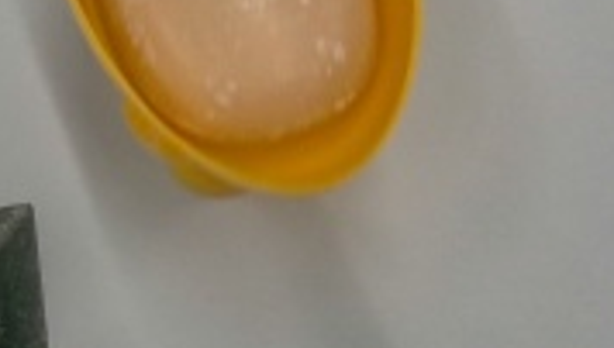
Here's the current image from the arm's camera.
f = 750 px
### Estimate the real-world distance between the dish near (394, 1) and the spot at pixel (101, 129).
82 mm

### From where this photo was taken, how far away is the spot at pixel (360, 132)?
151 mm

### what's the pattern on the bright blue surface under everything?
the surface isn't bright blue, it's a plain whitish grey.

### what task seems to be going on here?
it's hard to say for sure, but the gripper may be about to pick up or move something on the table.

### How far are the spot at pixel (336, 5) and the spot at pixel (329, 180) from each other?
35 mm

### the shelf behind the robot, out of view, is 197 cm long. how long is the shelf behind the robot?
197 cm

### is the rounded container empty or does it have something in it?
something's in it

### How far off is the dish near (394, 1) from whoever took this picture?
160 mm

